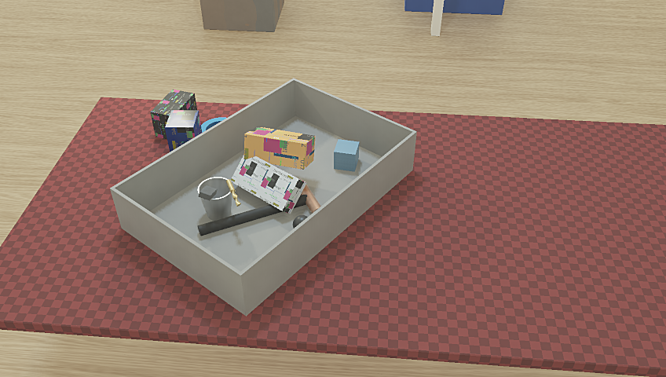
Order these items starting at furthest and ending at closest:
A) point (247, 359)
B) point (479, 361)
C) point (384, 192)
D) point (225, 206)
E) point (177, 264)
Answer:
1. point (247, 359)
2. point (384, 192)
3. point (225, 206)
4. point (177, 264)
5. point (479, 361)

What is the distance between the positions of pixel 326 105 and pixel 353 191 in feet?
1.217

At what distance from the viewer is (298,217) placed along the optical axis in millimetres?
1423

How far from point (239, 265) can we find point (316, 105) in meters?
0.550

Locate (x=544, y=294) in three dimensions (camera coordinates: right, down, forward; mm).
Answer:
(437, 218, 1314)

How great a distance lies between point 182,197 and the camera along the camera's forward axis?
1.536 m

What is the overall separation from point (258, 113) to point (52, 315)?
0.705 metres

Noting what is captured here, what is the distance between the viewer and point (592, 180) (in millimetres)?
1597

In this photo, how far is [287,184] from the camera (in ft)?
4.808

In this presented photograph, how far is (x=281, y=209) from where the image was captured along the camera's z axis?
1.458m

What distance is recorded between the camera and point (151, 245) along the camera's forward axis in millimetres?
1394

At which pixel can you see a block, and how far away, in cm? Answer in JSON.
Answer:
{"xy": [346, 155], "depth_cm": 158.6}

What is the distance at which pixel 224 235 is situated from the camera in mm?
1438

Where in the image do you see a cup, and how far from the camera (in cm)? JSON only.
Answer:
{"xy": [217, 205], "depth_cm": 143.1}

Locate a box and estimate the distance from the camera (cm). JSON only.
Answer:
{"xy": [279, 147], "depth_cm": 149.6}

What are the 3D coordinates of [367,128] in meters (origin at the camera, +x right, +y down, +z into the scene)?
(0.090, -0.155, 1.642)

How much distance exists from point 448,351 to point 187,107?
3.158 ft

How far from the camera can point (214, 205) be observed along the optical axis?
1429 mm

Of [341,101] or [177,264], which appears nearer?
[177,264]

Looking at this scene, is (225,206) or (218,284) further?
(225,206)
